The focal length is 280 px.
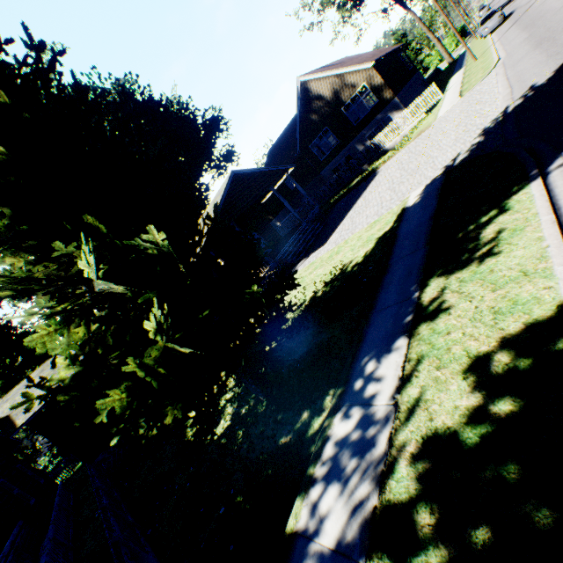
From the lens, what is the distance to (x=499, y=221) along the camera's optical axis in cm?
512

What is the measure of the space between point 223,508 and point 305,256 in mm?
13070

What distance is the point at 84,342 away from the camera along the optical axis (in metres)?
5.59

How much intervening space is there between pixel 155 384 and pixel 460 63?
3904 centimetres

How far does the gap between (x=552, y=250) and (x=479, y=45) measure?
36037mm

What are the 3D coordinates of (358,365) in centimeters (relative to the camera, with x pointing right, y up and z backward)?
(141, -154, -516)

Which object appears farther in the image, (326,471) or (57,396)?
(57,396)

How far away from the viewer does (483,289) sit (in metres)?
4.21

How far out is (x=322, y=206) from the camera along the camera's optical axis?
29.2 metres

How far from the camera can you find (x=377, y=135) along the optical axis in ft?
82.4

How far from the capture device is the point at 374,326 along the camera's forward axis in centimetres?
569

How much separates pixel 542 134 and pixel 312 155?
27345 mm

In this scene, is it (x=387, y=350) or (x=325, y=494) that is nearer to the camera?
(x=325, y=494)

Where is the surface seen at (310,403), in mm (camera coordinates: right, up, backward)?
(588, -2433, -5621)

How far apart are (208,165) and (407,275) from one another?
4006 centimetres

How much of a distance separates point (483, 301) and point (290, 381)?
448cm

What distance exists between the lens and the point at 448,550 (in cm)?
239

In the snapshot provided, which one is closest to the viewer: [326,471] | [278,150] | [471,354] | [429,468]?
[429,468]

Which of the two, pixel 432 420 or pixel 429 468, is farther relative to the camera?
pixel 432 420

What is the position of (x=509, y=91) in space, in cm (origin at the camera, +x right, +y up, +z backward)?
(843, 703, -1039)

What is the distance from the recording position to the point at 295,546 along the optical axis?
11.4ft

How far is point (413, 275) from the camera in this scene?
600cm

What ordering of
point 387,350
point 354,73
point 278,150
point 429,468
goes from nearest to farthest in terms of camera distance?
point 429,468 < point 387,350 < point 354,73 < point 278,150
